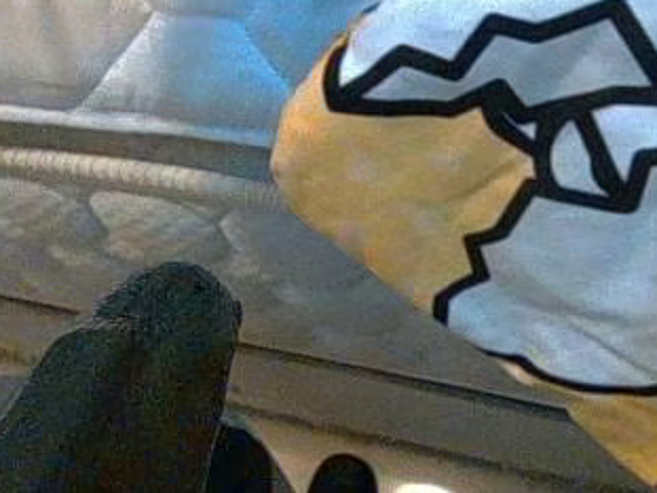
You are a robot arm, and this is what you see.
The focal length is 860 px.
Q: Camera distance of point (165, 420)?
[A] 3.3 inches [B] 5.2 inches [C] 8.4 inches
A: A
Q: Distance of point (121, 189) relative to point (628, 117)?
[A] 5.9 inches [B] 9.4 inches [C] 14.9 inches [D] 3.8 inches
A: B
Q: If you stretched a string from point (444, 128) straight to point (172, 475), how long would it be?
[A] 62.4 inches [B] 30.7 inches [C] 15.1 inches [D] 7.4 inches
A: D
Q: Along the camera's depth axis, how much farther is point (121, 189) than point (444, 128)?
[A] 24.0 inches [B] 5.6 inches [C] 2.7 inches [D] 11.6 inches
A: B
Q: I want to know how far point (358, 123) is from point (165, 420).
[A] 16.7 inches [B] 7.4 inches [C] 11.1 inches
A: B
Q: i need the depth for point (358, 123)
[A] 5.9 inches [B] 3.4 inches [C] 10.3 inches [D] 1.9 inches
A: C
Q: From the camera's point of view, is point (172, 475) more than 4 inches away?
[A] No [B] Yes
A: A
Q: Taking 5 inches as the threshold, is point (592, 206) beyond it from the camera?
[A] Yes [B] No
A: A
